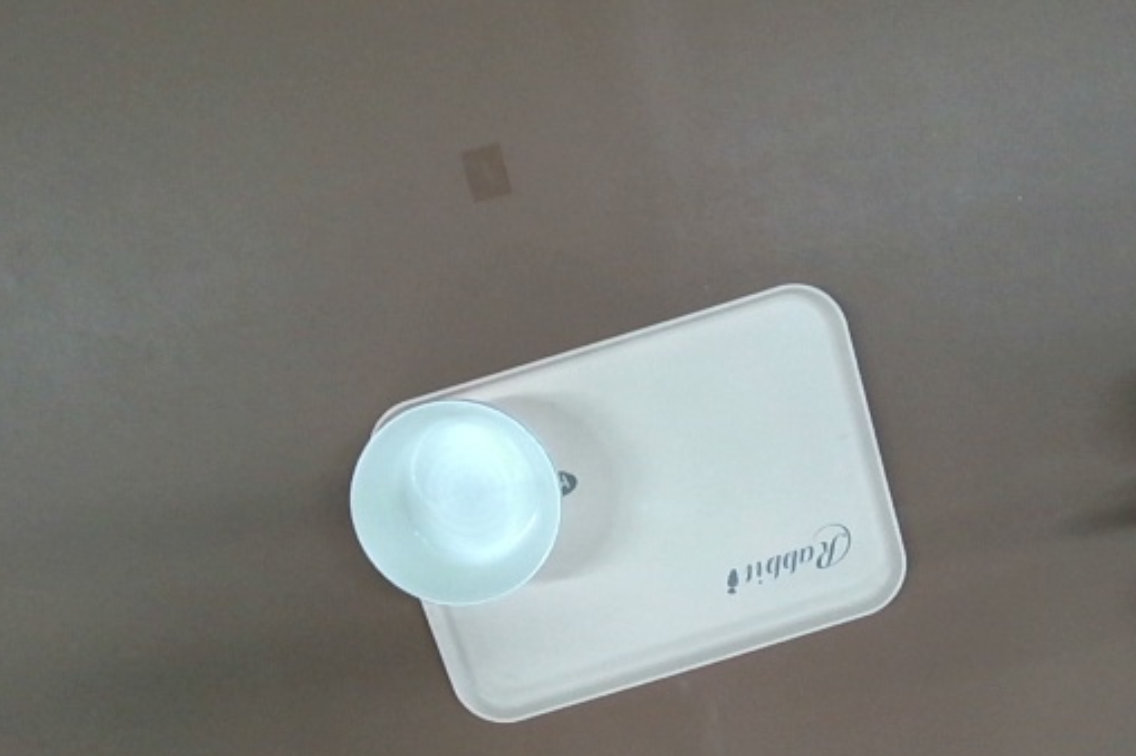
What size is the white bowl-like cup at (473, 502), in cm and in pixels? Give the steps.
True size ≈ 11.8 cm
Edge pixels: (351, 502), (559, 502)
Size in pixels = 559 − 351 = 208 px
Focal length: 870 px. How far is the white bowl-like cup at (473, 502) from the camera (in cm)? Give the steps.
Distance from the camera = focal length × true size / size in pixels = 870 × 11.8 / 208 = 49.4 cm
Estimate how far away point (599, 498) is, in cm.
55.3
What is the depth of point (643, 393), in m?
0.54
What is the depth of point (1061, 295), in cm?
54.2
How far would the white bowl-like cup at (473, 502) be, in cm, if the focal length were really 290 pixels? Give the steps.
Distance from the camera = focal length × true size / size in pixels = 290 × 11.8 / 208 = 16.5 cm
